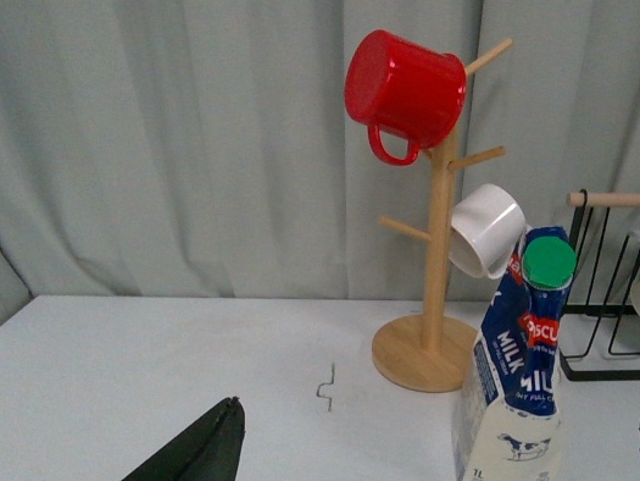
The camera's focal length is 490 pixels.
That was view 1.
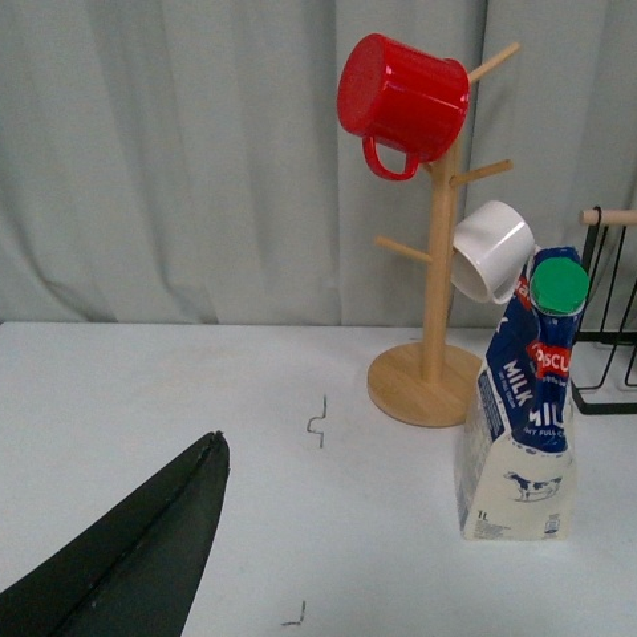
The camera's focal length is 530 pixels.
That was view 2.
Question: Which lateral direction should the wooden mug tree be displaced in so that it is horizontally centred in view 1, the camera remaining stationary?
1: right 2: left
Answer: 2: left

